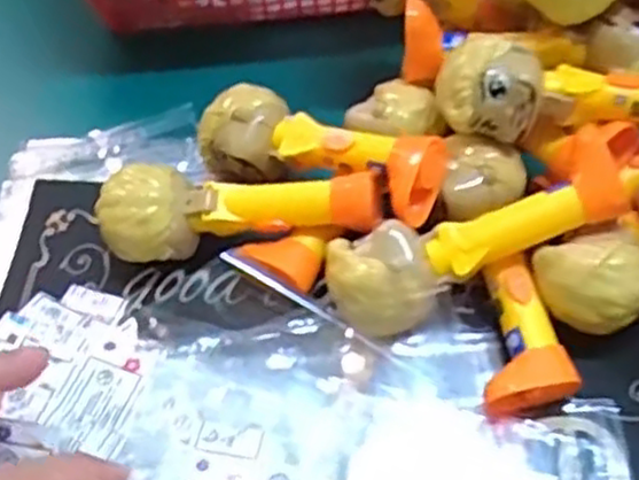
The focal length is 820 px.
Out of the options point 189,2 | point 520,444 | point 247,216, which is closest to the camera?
point 520,444

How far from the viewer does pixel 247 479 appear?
12.15 inches

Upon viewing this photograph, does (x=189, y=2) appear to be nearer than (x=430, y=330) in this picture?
No

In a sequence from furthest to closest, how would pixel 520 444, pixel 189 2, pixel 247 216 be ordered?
1. pixel 189 2
2. pixel 247 216
3. pixel 520 444

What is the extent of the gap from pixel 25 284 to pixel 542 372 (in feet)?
0.766

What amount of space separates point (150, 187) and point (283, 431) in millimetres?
117

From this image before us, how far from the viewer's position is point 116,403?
1.084 ft

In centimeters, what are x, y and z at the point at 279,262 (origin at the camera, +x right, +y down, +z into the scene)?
(-1.7, 1.0, 35.1)

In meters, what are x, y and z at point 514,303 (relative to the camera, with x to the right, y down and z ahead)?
(0.079, 0.026, 0.332)

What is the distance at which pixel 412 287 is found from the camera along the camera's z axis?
320mm

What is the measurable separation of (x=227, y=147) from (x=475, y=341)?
14.3 cm

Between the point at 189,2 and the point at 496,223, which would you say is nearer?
the point at 496,223

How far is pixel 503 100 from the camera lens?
335mm

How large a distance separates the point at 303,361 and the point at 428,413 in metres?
0.056

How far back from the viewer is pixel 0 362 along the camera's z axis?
267 mm

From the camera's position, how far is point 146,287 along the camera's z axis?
1.223ft

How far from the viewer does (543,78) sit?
0.346m

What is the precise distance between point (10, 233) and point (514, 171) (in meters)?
0.240

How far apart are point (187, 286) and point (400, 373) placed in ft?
0.349

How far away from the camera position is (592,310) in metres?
0.321

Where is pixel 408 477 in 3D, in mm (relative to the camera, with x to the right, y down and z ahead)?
(34, 90, 310)

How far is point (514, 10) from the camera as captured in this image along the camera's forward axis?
1.296 feet

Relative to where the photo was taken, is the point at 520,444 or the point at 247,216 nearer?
the point at 520,444
